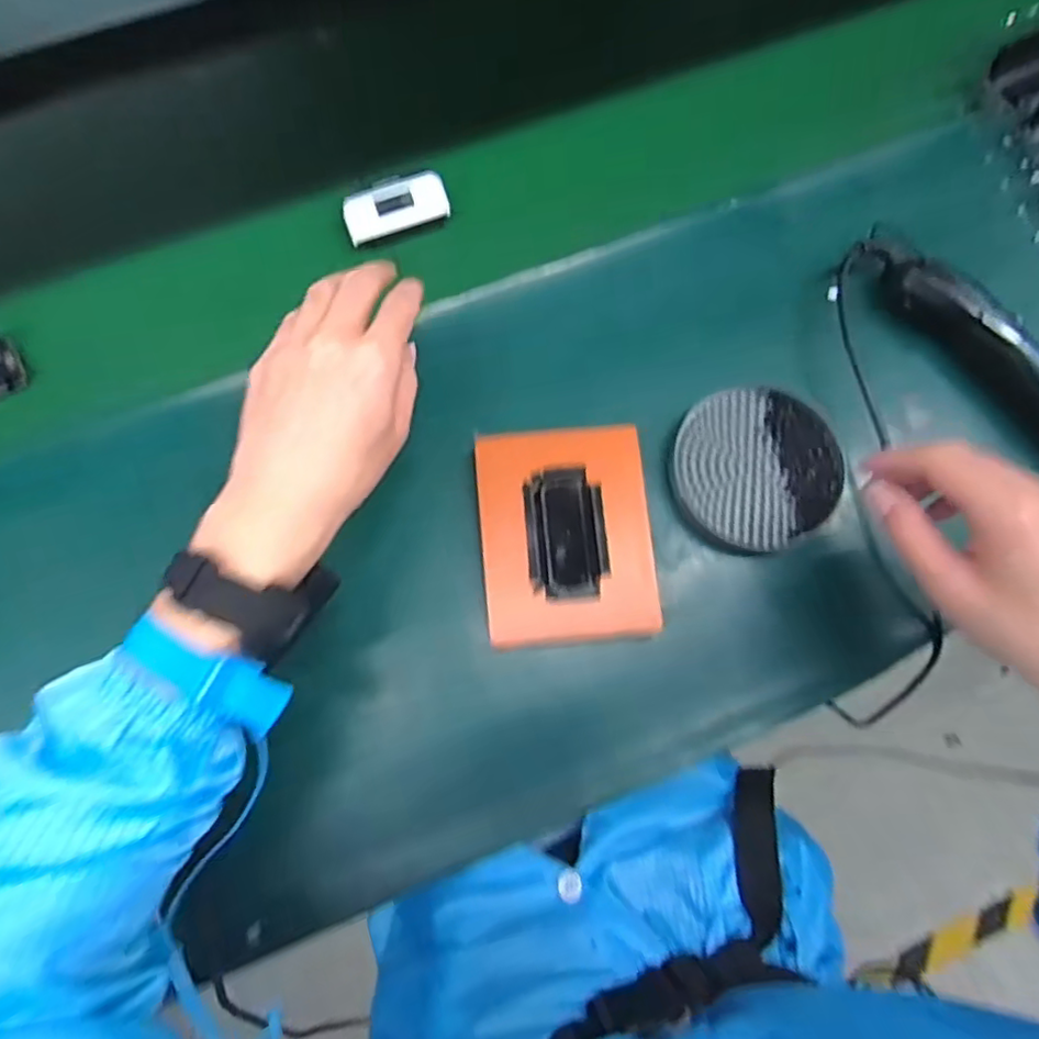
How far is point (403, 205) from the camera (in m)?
0.487
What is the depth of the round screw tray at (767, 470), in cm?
47.0
